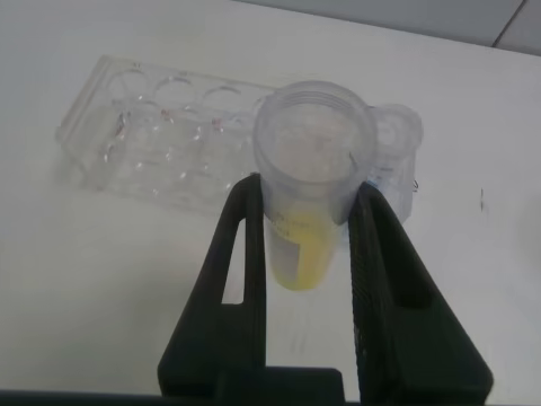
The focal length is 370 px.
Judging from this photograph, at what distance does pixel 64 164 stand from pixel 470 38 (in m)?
0.423

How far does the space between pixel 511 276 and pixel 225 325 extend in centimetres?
28.3

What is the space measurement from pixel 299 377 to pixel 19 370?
26.9 centimetres

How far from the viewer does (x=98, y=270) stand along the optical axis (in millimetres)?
281

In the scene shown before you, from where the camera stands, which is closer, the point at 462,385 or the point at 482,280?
the point at 462,385

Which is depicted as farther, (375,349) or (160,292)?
(160,292)

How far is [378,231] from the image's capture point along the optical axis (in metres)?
0.100

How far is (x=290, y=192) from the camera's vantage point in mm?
106

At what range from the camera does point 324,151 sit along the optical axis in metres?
0.106

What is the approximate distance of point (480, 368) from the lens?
0.067m

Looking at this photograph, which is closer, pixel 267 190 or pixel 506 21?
pixel 267 190

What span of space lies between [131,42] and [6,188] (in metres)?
0.192

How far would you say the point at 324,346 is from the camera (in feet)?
0.842

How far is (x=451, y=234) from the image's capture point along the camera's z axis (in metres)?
0.295

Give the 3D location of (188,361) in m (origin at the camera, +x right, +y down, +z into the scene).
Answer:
(-0.016, 0.031, 0.071)

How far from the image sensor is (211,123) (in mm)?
315

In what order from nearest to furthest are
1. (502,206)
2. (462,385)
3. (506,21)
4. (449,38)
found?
(462,385)
(502,206)
(506,21)
(449,38)

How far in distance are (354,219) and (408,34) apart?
0.358 metres

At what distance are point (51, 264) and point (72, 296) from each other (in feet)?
0.107

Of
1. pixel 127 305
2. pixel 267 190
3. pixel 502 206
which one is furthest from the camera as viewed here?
pixel 502 206

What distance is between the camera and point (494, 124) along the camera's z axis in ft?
1.127

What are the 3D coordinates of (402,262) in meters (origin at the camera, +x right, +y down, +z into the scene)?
(0.033, 0.015, 0.090)

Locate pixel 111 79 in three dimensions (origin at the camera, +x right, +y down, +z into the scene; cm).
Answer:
(-15.8, -12.3, 36.5)
